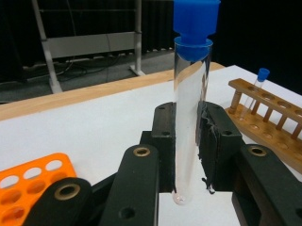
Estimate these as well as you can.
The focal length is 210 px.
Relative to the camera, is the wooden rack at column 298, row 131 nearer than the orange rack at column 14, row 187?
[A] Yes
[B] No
B
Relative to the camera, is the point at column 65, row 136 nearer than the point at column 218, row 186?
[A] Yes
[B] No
B
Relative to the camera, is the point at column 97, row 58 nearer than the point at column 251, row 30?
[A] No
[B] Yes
A
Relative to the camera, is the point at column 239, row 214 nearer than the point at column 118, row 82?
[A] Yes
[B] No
A
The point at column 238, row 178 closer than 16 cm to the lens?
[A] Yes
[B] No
A
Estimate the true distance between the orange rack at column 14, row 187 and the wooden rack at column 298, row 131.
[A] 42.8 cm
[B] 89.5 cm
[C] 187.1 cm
A
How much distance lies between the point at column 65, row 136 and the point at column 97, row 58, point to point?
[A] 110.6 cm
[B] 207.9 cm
B
